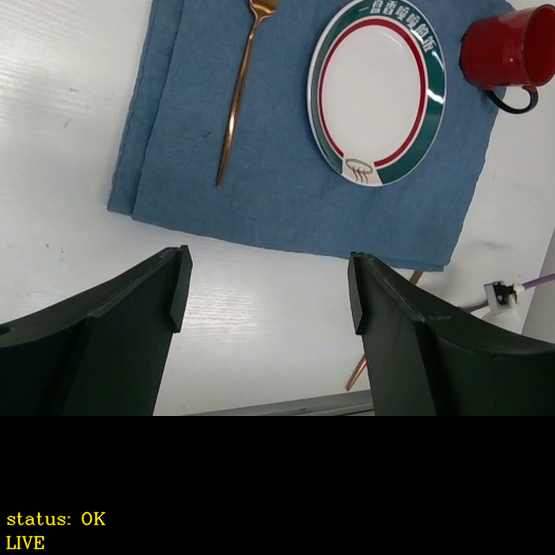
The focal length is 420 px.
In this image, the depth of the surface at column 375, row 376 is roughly 4.5 inches.
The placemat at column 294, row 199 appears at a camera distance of 17.0 inches.
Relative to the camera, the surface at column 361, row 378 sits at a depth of 22.1 inches.
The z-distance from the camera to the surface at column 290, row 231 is 17.1 inches.
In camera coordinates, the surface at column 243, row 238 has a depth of 16.2 inches.
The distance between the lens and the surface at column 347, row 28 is 16.5 inches.
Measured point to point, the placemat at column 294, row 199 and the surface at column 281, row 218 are 1.0 inches apart.
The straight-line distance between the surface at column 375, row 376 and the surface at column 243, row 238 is 11.9 inches.
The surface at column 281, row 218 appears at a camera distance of 16.8 inches.
